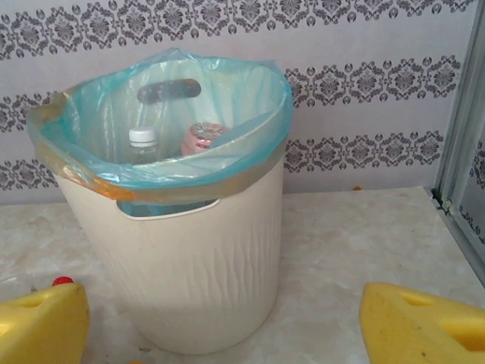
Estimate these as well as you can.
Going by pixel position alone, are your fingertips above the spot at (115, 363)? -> yes
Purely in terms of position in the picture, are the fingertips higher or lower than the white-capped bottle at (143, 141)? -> lower
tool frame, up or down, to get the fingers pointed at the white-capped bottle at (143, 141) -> down
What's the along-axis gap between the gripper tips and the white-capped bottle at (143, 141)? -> approximately 0.319 m
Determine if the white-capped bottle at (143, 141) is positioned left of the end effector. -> yes
